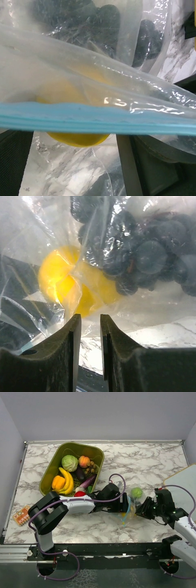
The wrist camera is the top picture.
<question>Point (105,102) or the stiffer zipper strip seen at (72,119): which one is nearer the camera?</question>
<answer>The stiffer zipper strip seen at (72,119)</answer>
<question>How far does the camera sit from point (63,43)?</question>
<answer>16.3cm</answer>
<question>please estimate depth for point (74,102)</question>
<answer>14.8cm</answer>
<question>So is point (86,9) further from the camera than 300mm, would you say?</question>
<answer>No</answer>
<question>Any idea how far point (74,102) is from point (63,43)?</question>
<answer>5.8cm</answer>
